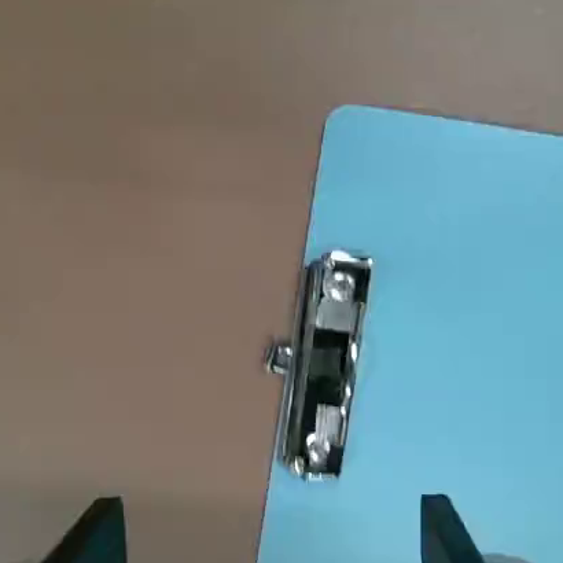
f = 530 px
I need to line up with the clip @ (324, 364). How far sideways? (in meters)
Right 0.016 meters.

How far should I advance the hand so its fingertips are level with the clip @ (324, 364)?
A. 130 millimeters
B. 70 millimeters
B

